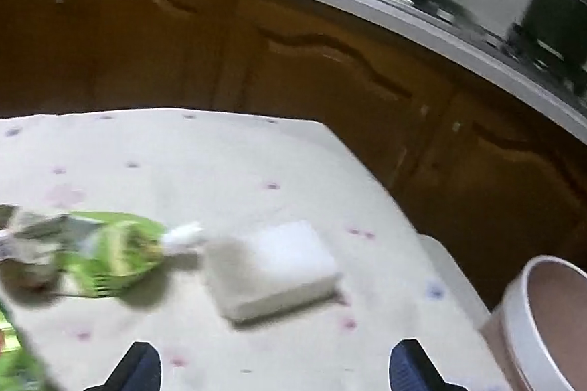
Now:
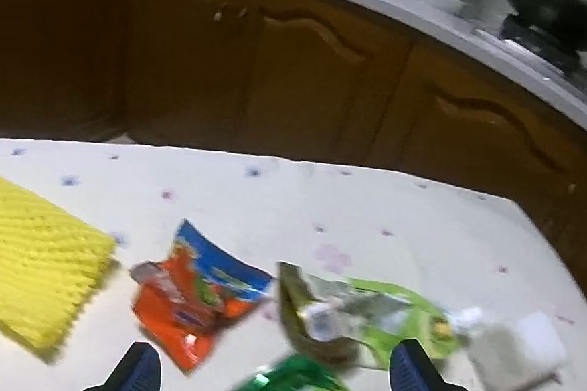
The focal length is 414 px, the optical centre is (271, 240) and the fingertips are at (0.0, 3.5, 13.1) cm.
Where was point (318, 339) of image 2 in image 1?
out of view
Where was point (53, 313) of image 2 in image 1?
out of view
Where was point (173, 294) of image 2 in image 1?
out of view
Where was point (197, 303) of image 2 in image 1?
out of view
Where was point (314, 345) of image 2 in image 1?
out of view
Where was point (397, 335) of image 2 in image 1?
[97, 260]
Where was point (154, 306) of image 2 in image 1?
out of view
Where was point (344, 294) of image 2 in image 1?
[35, 223]
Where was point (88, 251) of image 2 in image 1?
out of view
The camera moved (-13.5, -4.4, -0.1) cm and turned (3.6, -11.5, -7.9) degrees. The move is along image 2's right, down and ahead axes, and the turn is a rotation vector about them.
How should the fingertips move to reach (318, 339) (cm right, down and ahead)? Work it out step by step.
In image 1: out of view, so can't triangulate
Estimated depth ≈ 21.4 cm
Right of the camera ≈ 2.5 cm
Down from the camera ≈ 5.3 cm
From the fingertips = (right, down, depth) - fingertips = (2.5, 5.3, 21.4) - (0.0, 3.5, 13.1) = (2.5, 1.8, 8.3) cm
Between the fingers? no
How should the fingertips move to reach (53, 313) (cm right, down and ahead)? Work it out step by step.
In image 1: out of view, so can't triangulate
Estimated depth ≈ 20.7 cm
Right of the camera ≈ -12.2 cm
Down from the camera ≈ 4.1 cm
From the fingertips = (right, down, depth) - fingertips = (-12.2, 4.1, 20.7) - (0.0, 3.5, 13.1) = (-12.2, 0.6, 7.6) cm
Between the fingers? no
